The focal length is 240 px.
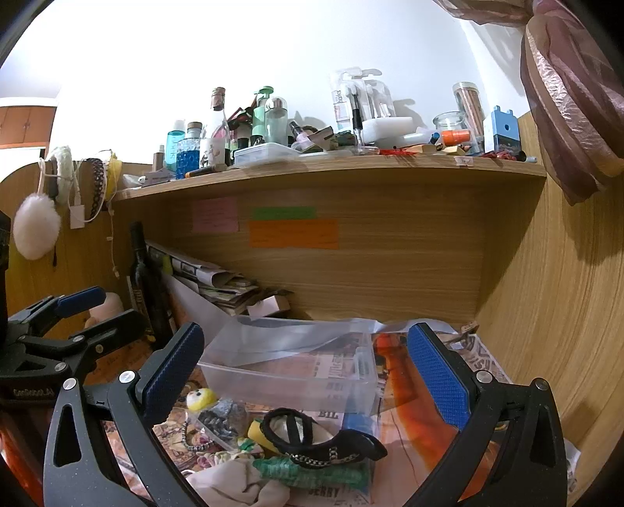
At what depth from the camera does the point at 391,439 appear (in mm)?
229

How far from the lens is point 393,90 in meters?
0.403

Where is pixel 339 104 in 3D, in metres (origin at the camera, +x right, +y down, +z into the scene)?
(0.065, -0.296, 0.391)

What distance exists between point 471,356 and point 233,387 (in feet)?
1.480

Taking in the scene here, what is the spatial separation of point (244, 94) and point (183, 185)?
0.357 metres

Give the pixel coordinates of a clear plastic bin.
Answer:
(288, 370)

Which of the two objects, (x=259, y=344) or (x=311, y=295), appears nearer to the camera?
(x=259, y=344)

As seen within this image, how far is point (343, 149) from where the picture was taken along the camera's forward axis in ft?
0.837

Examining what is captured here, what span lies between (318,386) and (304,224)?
329 mm

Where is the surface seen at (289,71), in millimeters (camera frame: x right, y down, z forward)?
(-40, -456, 457)

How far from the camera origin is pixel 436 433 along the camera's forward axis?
21.8 cm

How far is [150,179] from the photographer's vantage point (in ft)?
1.221

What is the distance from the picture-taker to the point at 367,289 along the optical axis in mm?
496

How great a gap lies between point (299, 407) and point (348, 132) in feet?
1.252

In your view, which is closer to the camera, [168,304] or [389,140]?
[389,140]

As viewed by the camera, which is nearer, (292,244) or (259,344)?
(259,344)

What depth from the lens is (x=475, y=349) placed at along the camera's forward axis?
1.266 ft

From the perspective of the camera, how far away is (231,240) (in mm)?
567
